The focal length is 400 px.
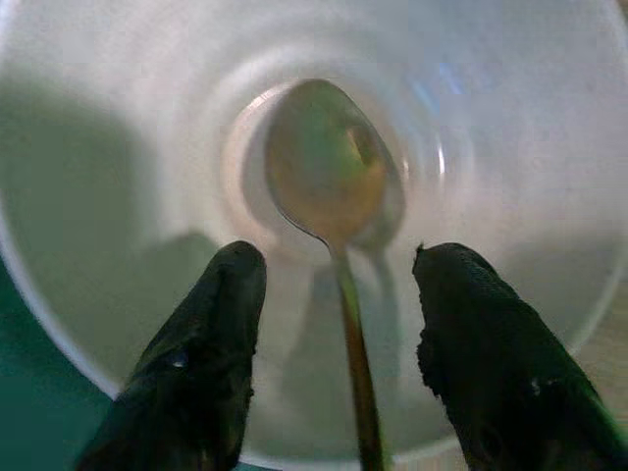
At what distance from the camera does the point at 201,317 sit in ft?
0.23

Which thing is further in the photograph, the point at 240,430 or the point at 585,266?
the point at 585,266

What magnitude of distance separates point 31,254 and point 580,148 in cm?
14.6

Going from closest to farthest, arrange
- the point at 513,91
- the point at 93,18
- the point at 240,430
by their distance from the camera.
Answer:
1. the point at 240,430
2. the point at 93,18
3. the point at 513,91

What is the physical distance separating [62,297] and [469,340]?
3.38 inches

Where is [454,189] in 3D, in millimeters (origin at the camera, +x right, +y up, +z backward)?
(50, 15, -141)

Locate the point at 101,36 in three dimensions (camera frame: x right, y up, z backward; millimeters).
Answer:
(-53, 49, -100)

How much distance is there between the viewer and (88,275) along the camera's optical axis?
0.10 m

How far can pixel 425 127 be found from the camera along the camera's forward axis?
141 millimetres

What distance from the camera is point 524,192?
0.424ft

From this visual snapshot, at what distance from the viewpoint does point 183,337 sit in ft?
0.22

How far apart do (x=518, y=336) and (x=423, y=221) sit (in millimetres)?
79

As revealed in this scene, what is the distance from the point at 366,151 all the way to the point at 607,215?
0.242 ft

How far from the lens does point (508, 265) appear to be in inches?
4.98

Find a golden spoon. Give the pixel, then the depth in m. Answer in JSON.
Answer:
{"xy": [330, 163], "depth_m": 0.136}

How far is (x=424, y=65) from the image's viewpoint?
13.3 centimetres

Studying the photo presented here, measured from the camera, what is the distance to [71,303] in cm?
9.0

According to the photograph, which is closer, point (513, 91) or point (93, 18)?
point (93, 18)
